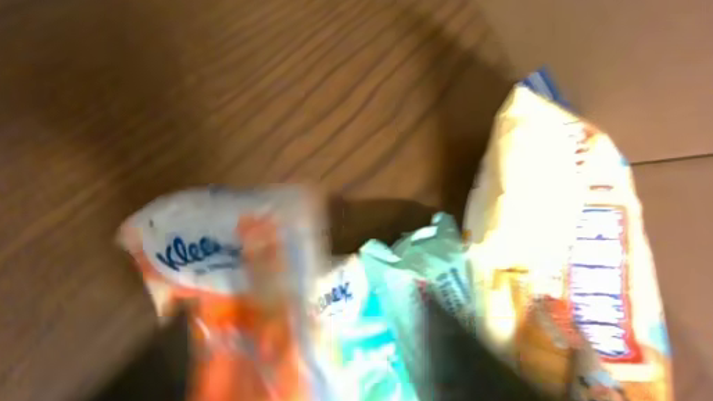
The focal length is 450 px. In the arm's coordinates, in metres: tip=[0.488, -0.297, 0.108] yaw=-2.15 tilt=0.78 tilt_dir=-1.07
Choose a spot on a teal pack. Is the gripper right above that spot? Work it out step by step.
Teal pack: at (371, 379)
Where the gripper would land: (185, 300)
Error right in the image ~ 0.075 m
Error up in the image ~ -0.032 m
Image right, in the arm's axes = (cos(yaw), sin(yaw)) = (cos(-2.15), sin(-2.15)) = (-0.547, -0.837)
Image up, in the arm's axes = (-sin(yaw), cos(yaw)) = (0.837, -0.547)
Move = error right * image right + error up * image up = 0.075 * (-0.547, -0.837) + (-0.032) * (0.837, -0.547) = (-0.068, -0.045) m
Target = tip + move = (0.488, -0.297) + (-0.068, -0.045) = (0.420, -0.342) m
Distance to move = sqrt((-0.068)**2 + (-0.045)**2) = 0.082 m
Lined up (within 0.02 m)? 0.082 >= 0.02, so no
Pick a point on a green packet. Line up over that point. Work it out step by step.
Green packet: at (416, 269)
Where the gripper would land: (185, 300)
Error right in the image ~ 0.096 m
Error up in the image ~ 0.014 m
Image right, in the arm's axes = (cos(yaw), sin(yaw)) = (cos(-2.15), sin(-2.15)) = (-0.547, -0.837)
Image up, in the arm's axes = (-sin(yaw), cos(yaw)) = (0.837, -0.547)
Move = error right * image right + error up * image up = 0.096 * (-0.547, -0.837) + 0.014 * (0.837, -0.547) = (-0.041, -0.088) m
Target = tip + move = (0.488, -0.297) + (-0.041, -0.088) = (0.447, -0.385) m
Distance to move = sqrt((-0.041)**2 + (-0.088)**2) = 0.097 m
Lined up before moving (within 0.02 m)? 0.097 >= 0.02, so no
